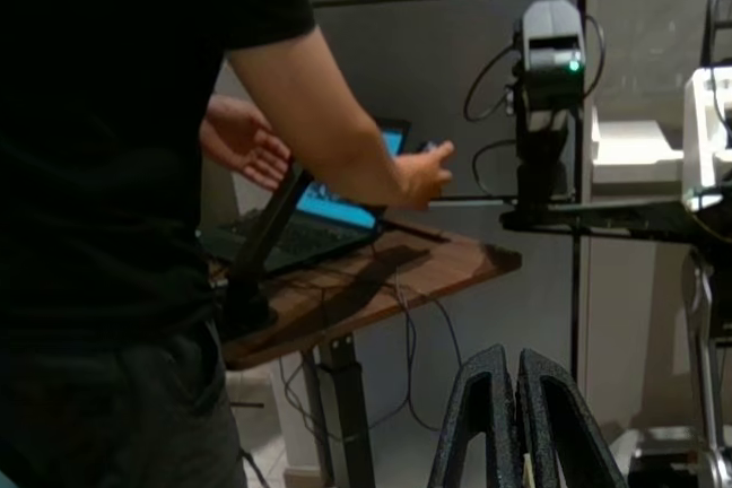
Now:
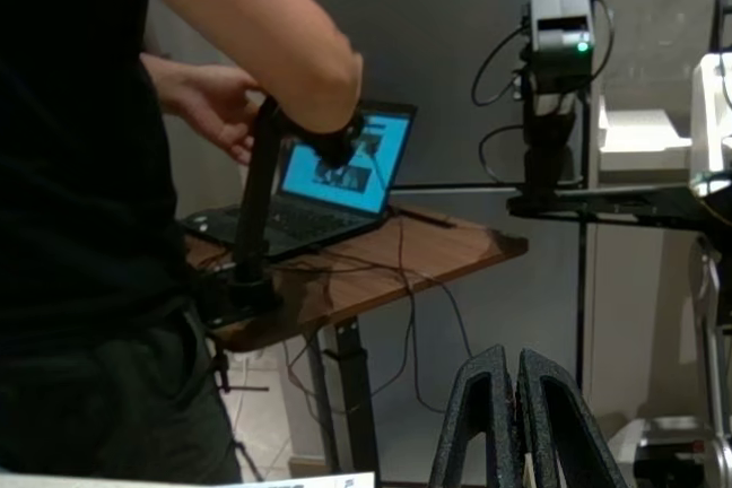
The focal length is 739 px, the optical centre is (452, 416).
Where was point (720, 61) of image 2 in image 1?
[711, 76]
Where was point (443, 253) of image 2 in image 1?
[437, 269]
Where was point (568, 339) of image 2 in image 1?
[563, 350]
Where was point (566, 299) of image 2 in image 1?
[560, 311]
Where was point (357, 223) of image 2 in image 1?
[351, 237]
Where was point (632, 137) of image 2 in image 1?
[624, 149]
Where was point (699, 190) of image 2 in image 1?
[691, 204]
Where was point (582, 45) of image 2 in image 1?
[573, 64]
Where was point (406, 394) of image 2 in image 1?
[401, 406]
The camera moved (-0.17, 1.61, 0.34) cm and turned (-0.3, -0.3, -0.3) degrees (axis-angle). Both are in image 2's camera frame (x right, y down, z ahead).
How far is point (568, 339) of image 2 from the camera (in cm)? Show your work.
Same point in image 1: (563, 350)
Lens distortion: small
Corrected for the turn = (563, 350) rotated by (0.3, 0.3, 0.3) degrees = (567, 347)
Parallax in y = 347 - 339 = 8 px, too small to triangulate
Estimated depth ~ 175.6 cm
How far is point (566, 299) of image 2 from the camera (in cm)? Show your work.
Same point in image 1: (560, 311)
Lens distortion: small
Corrected for the turn = (560, 311) rotated by (0.3, 0.3, 0.3) degrees = (565, 308)
Parallax in y = 308 - 299 = 9 px, too small to triangulate
Estimated depth ~ 170.2 cm
